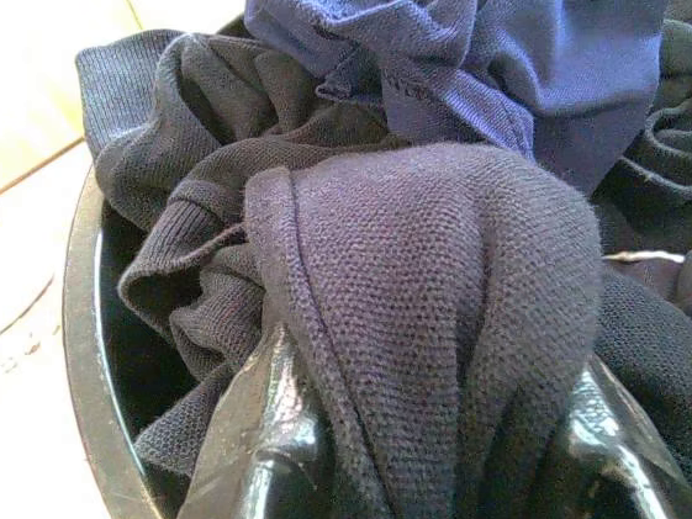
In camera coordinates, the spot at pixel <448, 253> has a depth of 6 centimetres.
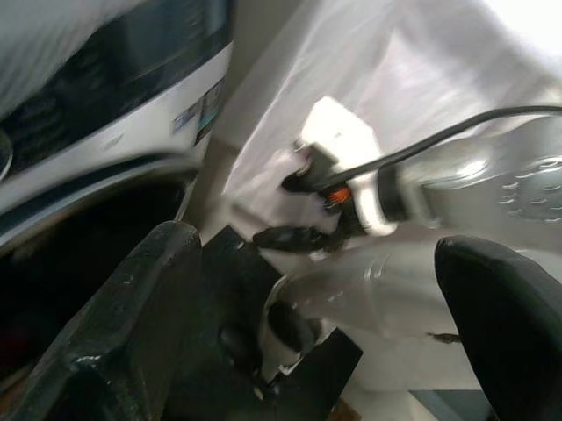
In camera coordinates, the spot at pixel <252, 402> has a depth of 72 centimetres.
